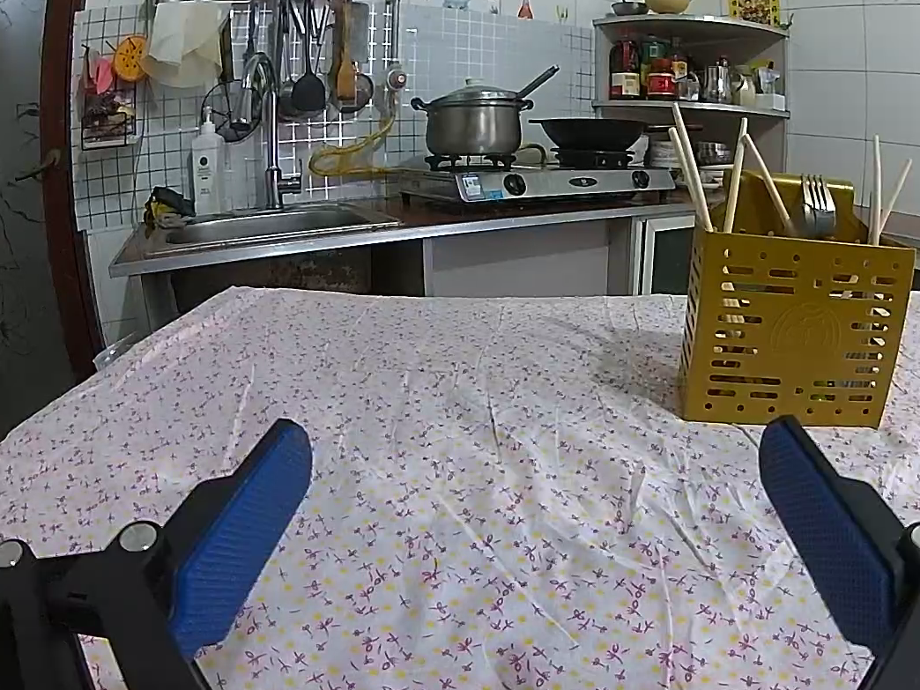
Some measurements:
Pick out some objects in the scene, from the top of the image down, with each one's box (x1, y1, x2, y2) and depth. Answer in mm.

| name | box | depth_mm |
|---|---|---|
| stainless steel pot | [701, 61, 734, 104] | 1836 |
| stainless steel pot | [410, 66, 558, 157] | 1308 |
| white plastic bottle | [190, 108, 225, 215] | 1217 |
| black frying pan | [530, 117, 645, 152] | 1529 |
| stainless steel pot | [694, 142, 733, 166] | 2045 |
| gas stove | [399, 164, 674, 206] | 1192 |
| silver fork | [803, 175, 837, 238] | 362 |
| stainless steel sink | [165, 203, 399, 249] | 1238 |

